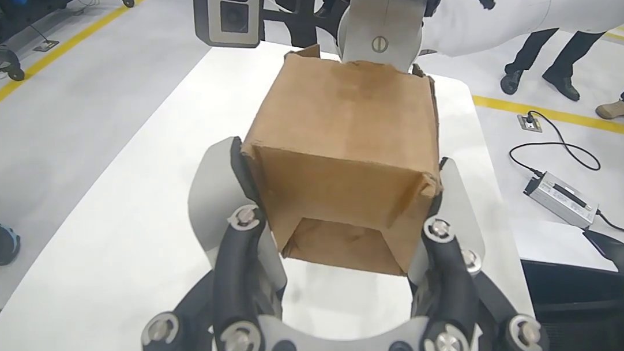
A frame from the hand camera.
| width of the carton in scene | 7 cm |
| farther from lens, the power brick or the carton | The power brick |
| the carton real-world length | 10 cm |
